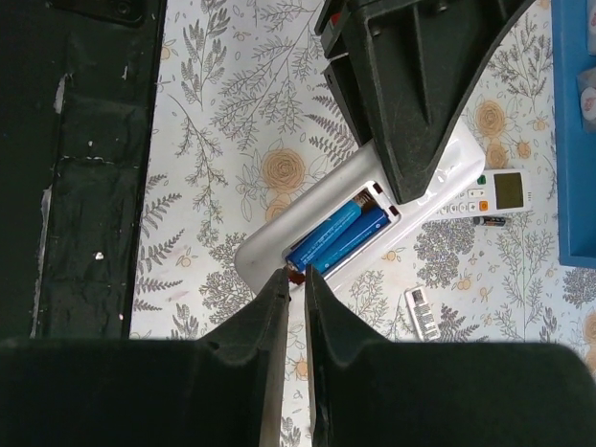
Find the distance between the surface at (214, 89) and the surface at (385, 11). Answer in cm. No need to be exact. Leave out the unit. 21
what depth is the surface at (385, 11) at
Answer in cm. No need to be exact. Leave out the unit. 14
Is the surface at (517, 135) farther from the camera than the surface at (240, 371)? yep
